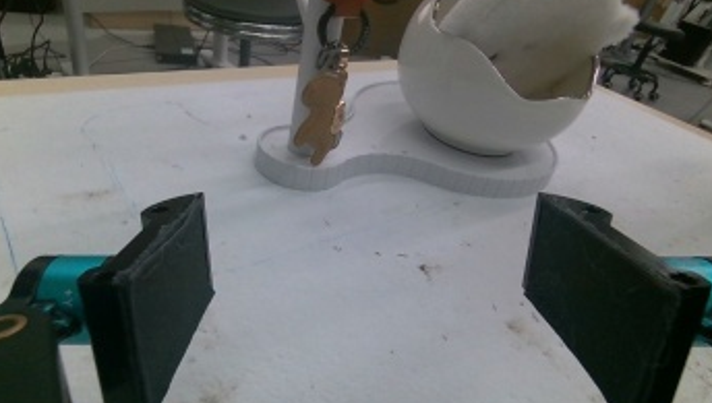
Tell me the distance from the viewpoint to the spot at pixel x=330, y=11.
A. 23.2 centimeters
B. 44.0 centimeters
A. 23.2 centimeters
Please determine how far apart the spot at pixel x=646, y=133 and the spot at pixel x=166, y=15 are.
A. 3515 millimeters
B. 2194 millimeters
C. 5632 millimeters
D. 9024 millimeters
B. 2194 millimeters
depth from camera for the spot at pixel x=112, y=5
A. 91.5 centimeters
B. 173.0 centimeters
B. 173.0 centimeters
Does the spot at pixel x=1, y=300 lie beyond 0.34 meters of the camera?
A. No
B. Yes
A. No
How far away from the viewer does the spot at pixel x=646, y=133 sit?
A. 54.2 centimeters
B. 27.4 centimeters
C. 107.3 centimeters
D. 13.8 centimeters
A. 54.2 centimeters
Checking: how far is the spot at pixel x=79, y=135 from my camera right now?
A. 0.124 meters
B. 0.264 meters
B. 0.264 meters
